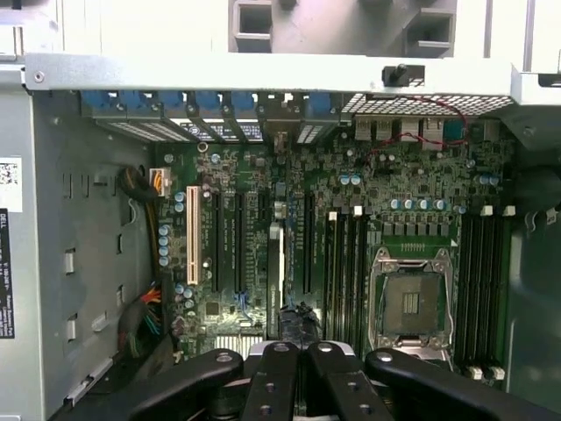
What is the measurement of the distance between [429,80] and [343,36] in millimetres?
187

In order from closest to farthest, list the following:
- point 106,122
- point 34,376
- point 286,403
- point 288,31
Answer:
point 286,403 → point 34,376 → point 106,122 → point 288,31

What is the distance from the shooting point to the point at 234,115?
0.200m

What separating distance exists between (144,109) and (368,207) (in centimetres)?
18.9

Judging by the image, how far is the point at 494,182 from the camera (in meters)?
0.308

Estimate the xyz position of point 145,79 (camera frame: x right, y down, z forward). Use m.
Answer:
(-0.061, -0.061, 0.156)

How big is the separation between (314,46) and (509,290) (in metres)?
0.288

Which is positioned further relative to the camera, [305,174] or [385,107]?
[305,174]

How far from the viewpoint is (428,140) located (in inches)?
10.78

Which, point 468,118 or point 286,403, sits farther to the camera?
point 468,118

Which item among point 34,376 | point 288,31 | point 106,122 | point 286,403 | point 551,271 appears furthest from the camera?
point 288,31

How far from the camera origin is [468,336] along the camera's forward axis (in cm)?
31.8

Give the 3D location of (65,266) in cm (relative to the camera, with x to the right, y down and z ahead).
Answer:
(-11.8, 2.9, 18.9)

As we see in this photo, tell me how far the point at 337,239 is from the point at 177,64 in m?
0.203

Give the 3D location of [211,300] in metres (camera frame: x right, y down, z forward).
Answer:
(-0.062, 0.079, 0.315)

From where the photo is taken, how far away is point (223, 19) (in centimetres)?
32.0

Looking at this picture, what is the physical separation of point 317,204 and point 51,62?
0.710 feet

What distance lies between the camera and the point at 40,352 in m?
0.171

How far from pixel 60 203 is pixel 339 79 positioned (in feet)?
0.518

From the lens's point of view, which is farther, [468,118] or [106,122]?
[468,118]

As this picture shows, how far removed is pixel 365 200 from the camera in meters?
0.311

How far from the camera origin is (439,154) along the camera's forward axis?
0.977ft

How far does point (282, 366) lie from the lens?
9.6 cm
